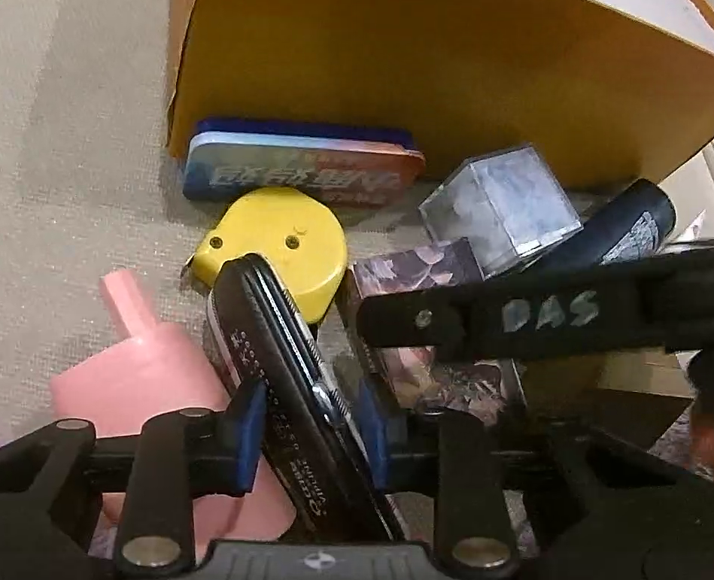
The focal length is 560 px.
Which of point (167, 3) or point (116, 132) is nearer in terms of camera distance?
point (116, 132)

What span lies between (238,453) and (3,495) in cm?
4.2

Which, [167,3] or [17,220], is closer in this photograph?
[17,220]

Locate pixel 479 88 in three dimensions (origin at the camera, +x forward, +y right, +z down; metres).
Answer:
(0.203, 0.047, -0.076)

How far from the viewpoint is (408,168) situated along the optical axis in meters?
0.219

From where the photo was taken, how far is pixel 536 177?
22.6 centimetres

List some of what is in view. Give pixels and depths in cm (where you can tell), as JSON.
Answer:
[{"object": "black case", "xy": [286, 377], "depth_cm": 12.7}, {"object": "pink funnel", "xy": [158, 377]}]

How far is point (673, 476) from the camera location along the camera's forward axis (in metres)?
0.074

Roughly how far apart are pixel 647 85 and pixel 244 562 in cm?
23.9

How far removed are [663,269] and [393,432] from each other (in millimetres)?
61

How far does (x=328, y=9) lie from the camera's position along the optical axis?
6.19 inches

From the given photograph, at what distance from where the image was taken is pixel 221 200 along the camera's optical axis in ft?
0.714

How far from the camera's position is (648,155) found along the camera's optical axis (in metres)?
0.266

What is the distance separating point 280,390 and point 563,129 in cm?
18.0

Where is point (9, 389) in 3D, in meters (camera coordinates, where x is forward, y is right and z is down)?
(0.162, -0.116, 0.035)

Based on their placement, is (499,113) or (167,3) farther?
(167,3)

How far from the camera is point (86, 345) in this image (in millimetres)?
179

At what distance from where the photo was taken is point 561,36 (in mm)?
181
